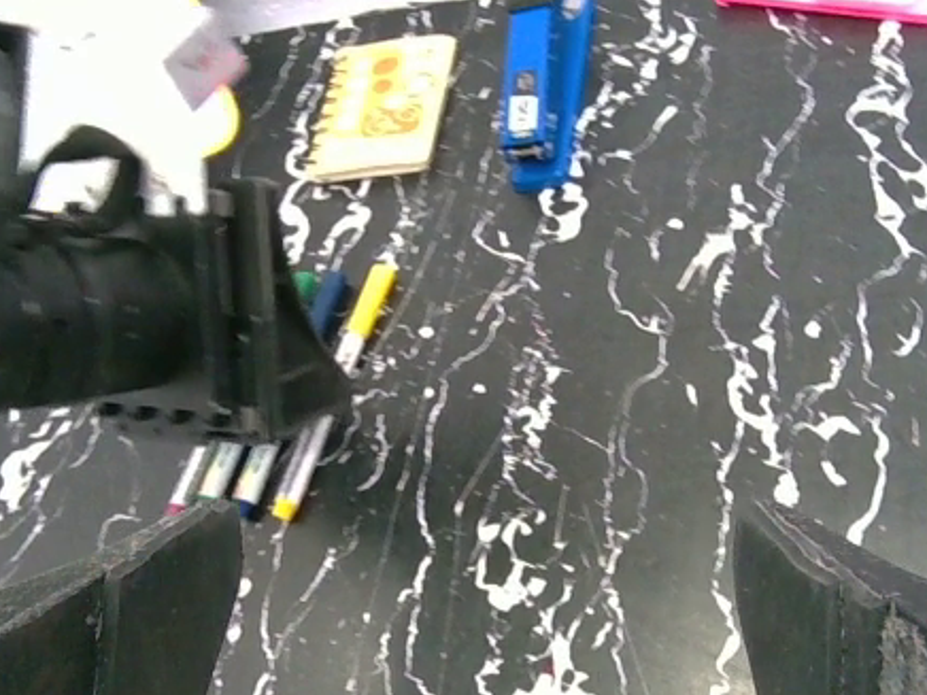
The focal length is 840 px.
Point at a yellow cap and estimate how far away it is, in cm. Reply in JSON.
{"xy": [381, 277], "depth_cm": 44.4}
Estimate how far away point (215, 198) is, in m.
0.29
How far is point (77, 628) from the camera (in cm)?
9.1
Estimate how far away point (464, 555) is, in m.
0.37
